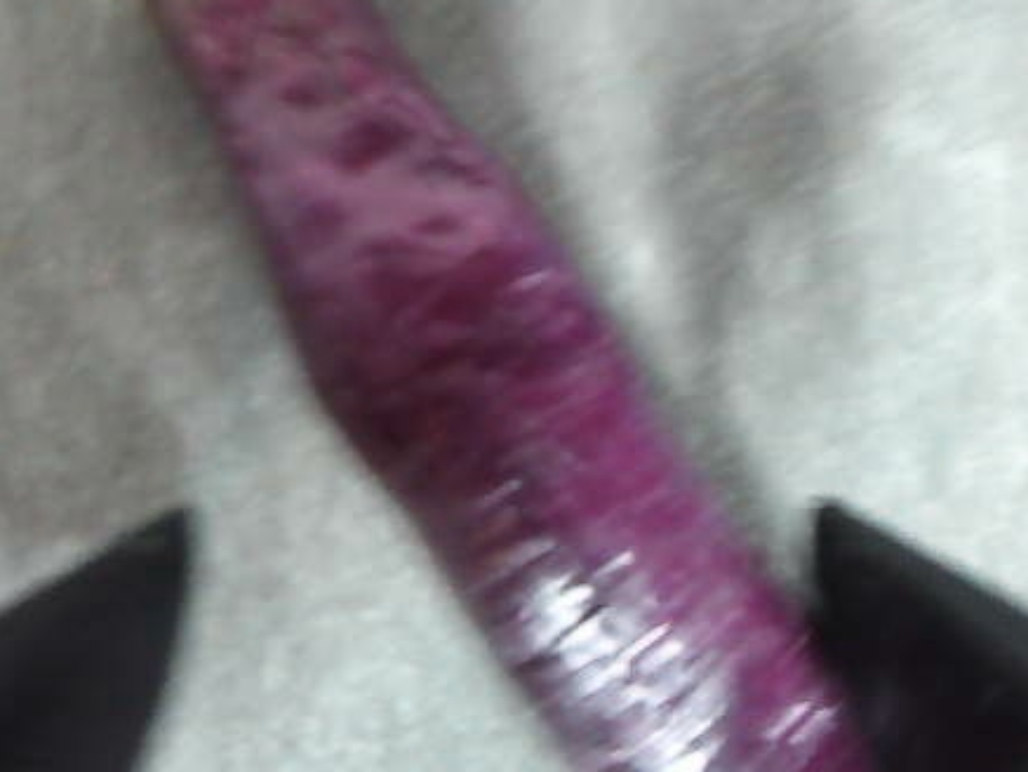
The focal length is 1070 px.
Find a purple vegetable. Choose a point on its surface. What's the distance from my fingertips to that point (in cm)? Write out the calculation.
Where the fingertips would meet: at (502, 537), depth ≈ 13.3 cm
Purple vegetable: at (466, 361), depth ≈ 11.8 cm
Ahead = object depth - fingertip depth = 11.8 - 13.3 = -1.5 cm
Right of the fingertips ≈ -0.4 cm
Down from the fingertips ≈ -2.3 cm
Distance = √(ahead² + right² + down²) = √((-1.5)² + (-0.4)² + (-2.3)²) = 2.8 cm
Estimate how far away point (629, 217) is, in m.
0.155
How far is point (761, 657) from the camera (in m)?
0.121
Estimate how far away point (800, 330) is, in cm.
16.4
